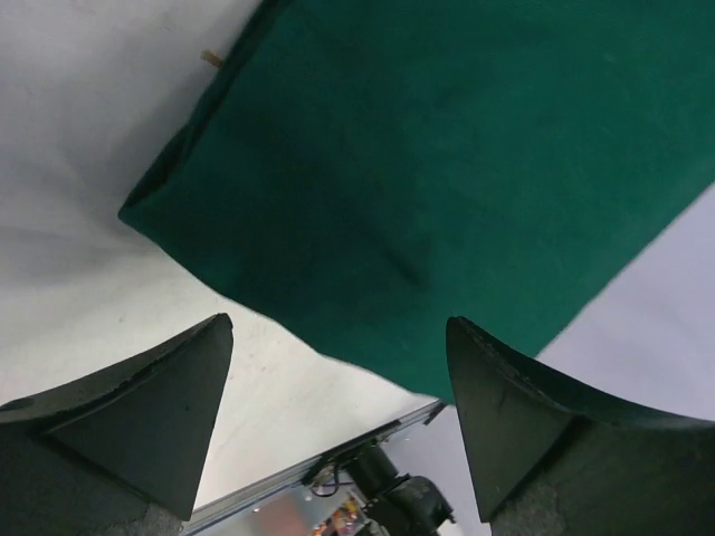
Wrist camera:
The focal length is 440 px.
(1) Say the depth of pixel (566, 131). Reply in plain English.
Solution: Measured from the camera, pixel (566, 131) is 14.8 centimetres away.
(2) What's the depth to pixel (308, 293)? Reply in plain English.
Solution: The camera sees pixel (308, 293) at a depth of 15.4 centimetres.
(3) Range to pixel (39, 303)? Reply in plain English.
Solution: The photo places pixel (39, 303) at a depth of 13.6 centimetres.
